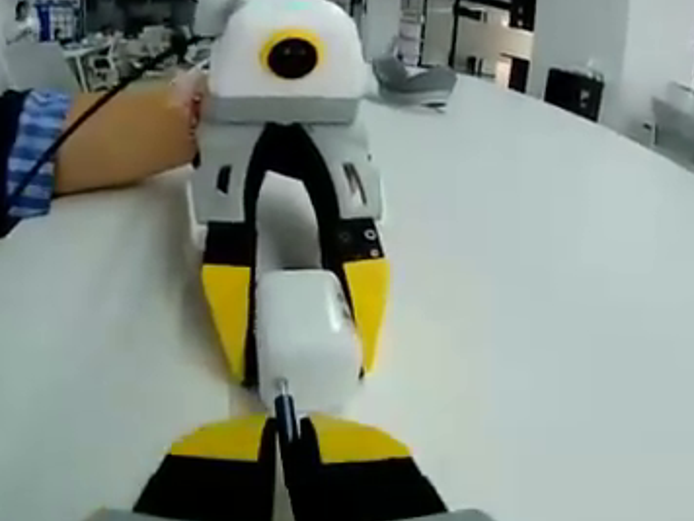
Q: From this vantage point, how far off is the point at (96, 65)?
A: 147.0 inches
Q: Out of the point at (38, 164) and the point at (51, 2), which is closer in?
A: the point at (38, 164)
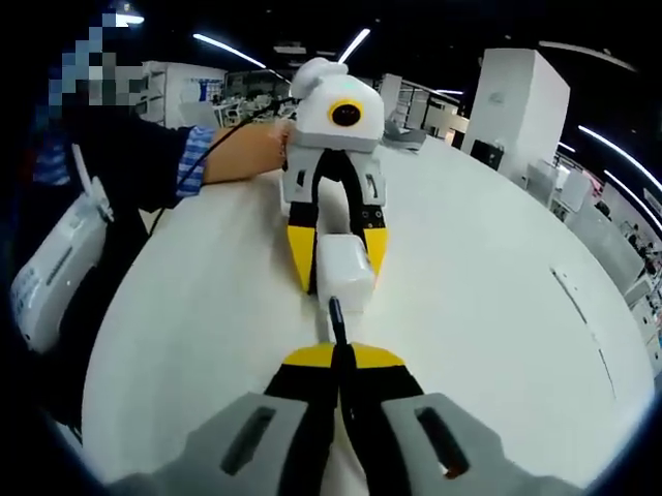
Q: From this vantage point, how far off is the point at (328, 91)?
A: 5.0 inches
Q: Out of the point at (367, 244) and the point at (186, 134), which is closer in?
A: the point at (367, 244)
